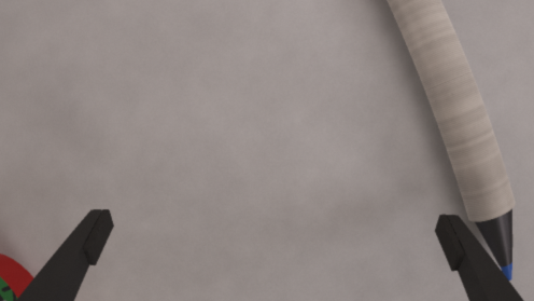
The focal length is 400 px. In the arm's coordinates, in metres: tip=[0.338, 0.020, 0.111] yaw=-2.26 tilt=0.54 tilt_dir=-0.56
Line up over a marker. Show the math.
Marker: at (449, 92)
Spot straight below the gripper: (278, 216)
Gap right in the picture ≈ 0.049 m
Gap up in the picture ≈ 0.038 m
Picture right, in the arm's axes = (cos(yaw), sin(yaw)) = (cos(-2.26), sin(-2.26)) = (-0.636, -0.772)
Picture up, in the arm's axes = (-sin(yaw), cos(yaw)) = (0.772, -0.636)
Move = gap right × picture right + gap up × picture up = 0.049 × (-0.636, -0.772) + 0.038 × (0.772, -0.636) = (-0.002, -0.062) m
Target = tip + move = (0.338, 0.020) + (-0.002, -0.062) = (0.336, -0.042) m
Length of the move = √((-0.002)² + (-0.062)²) = 0.062 m
Lined up to begin with (within 0.02 m)? 0.062 ≥ 0.02, so no
